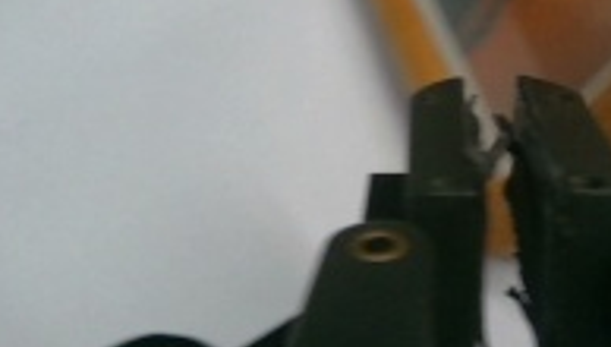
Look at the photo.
Query: whats closer to the camera the point at (587, 323) or the point at (14, 323)
Result: The point at (587, 323).
Query: What's the camera depth reading for the point at (58, 342), in centimetres?
Result: 17.0 cm.
Query: How much distance separates the camera from the point at (590, 23), in centimetres?
Result: 13.4 cm.
Query: What's the distance from my viewpoint to the point at (121, 127), in centimetres?
Result: 19.7 cm.
